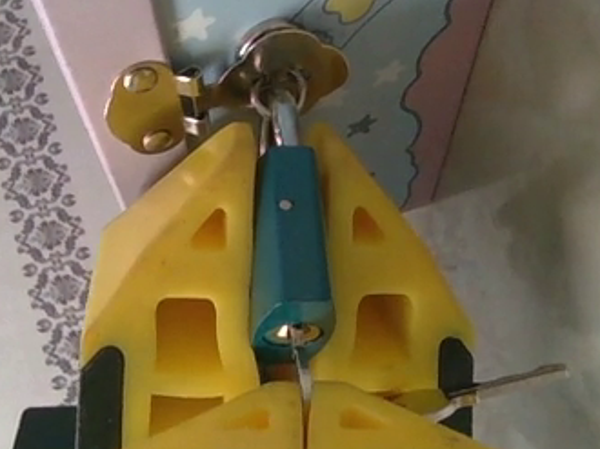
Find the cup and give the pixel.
cup not visible
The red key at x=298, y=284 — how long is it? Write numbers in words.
no red key in view
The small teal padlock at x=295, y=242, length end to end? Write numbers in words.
four centimetres
